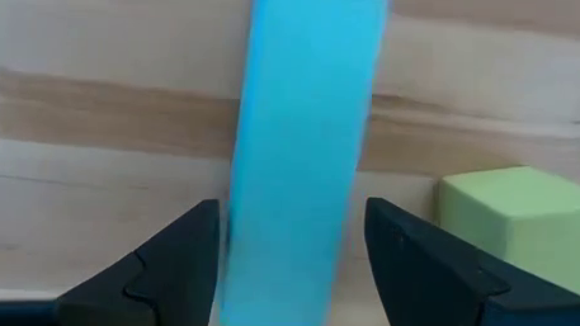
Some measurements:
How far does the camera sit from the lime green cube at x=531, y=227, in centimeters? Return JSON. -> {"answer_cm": 10.3}
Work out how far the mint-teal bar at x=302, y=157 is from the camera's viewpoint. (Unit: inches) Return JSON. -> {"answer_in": 4.0}
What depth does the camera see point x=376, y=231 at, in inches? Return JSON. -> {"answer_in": 3.8}
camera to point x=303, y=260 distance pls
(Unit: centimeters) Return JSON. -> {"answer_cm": 10.9}
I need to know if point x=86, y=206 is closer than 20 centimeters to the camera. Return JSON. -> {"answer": true}
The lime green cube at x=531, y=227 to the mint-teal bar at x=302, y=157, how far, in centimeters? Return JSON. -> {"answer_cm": 5.7}
